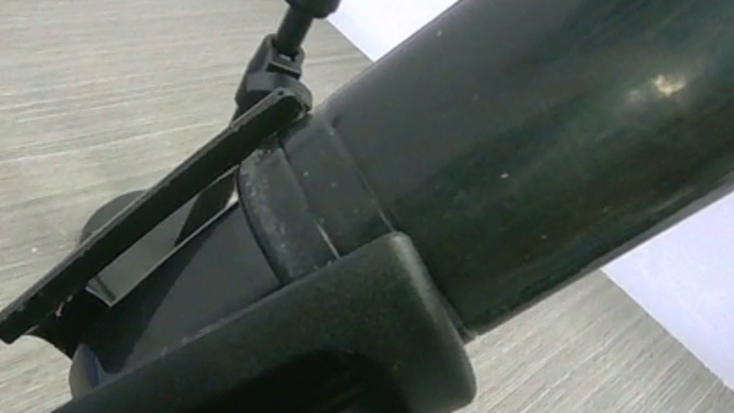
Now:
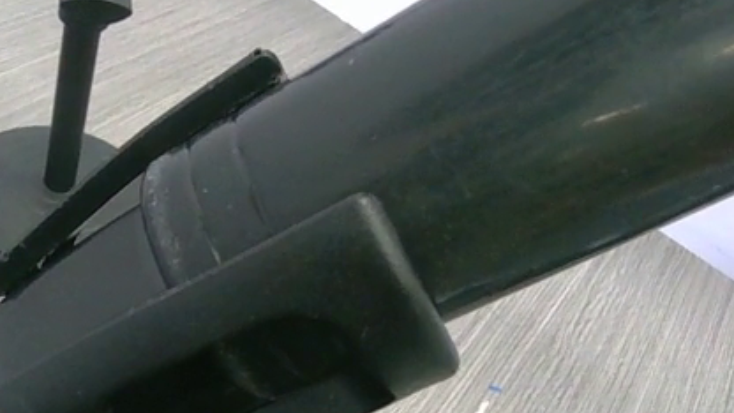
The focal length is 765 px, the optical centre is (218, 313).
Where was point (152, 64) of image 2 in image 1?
hidden
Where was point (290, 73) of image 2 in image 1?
hidden
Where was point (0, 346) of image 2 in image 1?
moved
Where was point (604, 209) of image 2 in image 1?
on the gripper
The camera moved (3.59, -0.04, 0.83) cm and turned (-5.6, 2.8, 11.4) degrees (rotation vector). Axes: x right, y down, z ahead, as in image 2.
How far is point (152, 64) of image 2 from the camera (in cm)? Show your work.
Same point in image 1: hidden, so can't triangulate
Depth ≈ 52.7 cm
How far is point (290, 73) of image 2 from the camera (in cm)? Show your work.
Same point in image 1: hidden, so can't triangulate
Depth ≈ 56.9 cm
